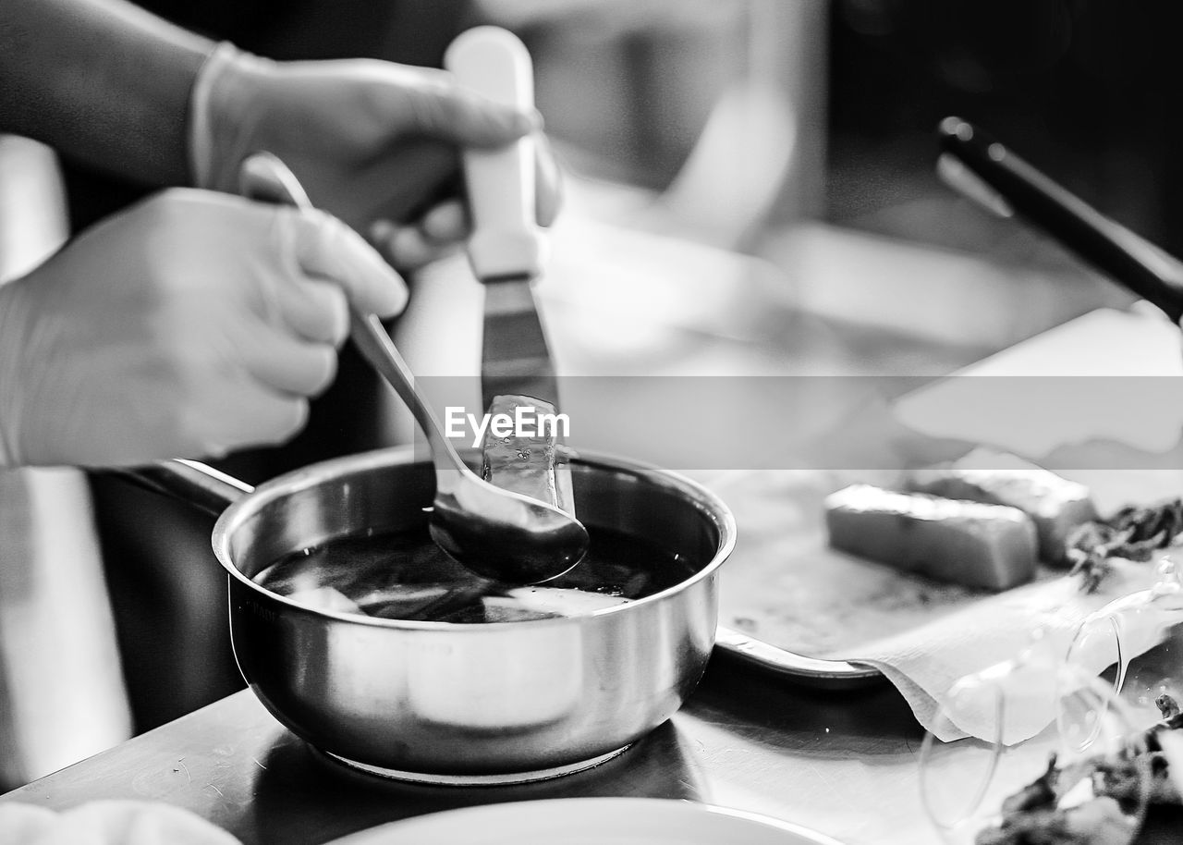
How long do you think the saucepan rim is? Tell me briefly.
Along its longest axis, the saucepan rim measures 16.7 centimeters.

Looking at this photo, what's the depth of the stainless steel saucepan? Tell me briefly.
Relative to the camera, the stainless steel saucepan sits at a depth of 52.1 centimeters.

